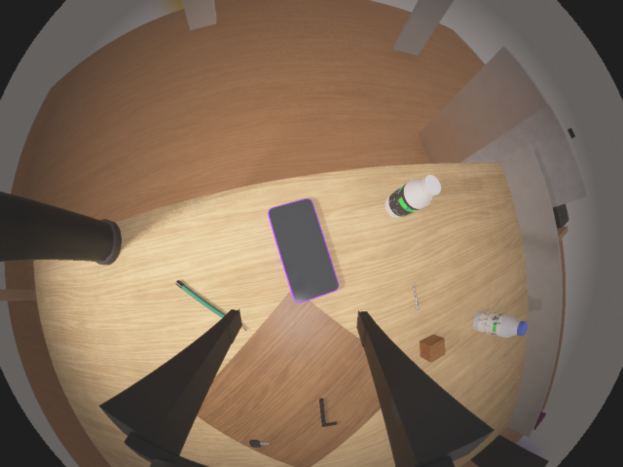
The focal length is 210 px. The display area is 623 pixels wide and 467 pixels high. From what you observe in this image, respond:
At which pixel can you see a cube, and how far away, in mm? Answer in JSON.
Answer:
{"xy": [432, 347], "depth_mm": 297}

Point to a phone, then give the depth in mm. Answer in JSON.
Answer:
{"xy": [303, 250], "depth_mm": 323}

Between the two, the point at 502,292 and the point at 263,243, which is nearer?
the point at 263,243

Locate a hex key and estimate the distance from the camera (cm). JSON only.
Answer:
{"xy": [323, 414], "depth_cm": 28.0}

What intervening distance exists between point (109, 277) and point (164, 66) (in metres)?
2.306

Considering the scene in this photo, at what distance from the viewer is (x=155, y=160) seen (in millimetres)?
1129

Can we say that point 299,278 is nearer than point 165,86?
Yes

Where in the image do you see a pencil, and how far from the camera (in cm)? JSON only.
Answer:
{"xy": [201, 301], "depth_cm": 29.0}

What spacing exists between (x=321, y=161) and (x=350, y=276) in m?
1.076

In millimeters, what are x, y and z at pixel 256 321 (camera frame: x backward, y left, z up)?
(-305, 87, -139)

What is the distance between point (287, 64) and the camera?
1.401 m

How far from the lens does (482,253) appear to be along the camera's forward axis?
0.386 meters

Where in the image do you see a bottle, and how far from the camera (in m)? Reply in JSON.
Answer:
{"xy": [412, 197], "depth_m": 0.284}

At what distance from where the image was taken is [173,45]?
133.2 cm

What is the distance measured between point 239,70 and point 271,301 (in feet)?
6.170

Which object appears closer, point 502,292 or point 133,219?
point 133,219

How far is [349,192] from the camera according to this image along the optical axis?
360 millimetres

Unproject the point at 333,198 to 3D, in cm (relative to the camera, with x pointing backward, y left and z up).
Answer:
(-35.4, -3.7, 5.9)

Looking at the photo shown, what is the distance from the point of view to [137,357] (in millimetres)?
256

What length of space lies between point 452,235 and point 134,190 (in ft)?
5.582

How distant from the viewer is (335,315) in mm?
323

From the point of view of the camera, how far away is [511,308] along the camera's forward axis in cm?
38.0
